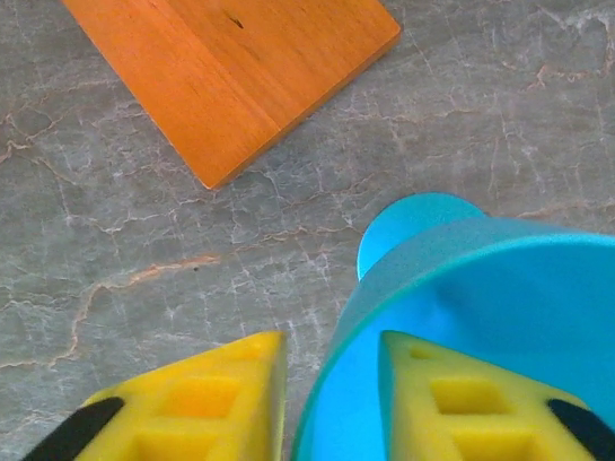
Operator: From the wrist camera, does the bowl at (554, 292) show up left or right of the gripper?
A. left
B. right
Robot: B. right
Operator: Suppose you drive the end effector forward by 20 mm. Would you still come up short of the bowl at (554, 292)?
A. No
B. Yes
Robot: B. Yes
